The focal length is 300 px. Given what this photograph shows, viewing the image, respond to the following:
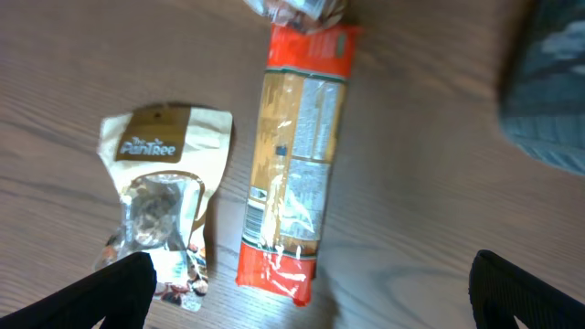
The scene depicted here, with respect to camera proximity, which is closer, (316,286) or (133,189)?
(133,189)

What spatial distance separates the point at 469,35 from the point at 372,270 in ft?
0.889

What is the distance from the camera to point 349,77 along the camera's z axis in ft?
1.026

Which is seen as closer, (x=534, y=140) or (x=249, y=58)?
(x=534, y=140)

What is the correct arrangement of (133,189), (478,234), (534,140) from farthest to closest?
(478,234) → (133,189) → (534,140)

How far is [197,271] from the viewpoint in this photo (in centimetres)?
33.2

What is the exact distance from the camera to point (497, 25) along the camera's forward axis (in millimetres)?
295

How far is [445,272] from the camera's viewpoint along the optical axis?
0.332 m

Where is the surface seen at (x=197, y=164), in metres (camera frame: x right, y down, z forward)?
(-0.100, -0.001, 0.306)

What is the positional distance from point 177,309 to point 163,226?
13.0cm

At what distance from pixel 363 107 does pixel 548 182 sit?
0.211 metres

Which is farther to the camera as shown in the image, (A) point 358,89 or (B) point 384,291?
(B) point 384,291

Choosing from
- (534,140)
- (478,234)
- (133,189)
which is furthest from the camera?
(478,234)

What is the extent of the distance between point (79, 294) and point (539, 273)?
419 millimetres

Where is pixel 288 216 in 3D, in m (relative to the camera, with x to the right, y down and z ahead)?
(-0.006, 0.052, 0.302)

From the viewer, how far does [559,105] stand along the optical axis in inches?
7.88

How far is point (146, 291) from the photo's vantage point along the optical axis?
0.096 meters

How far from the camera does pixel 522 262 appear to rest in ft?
1.062

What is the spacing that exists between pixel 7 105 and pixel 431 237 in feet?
1.689

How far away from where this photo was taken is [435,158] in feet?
1.039

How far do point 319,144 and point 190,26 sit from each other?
191mm

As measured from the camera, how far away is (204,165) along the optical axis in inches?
12.15

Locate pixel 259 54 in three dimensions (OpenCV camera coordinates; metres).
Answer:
(-0.038, -0.118, 0.317)
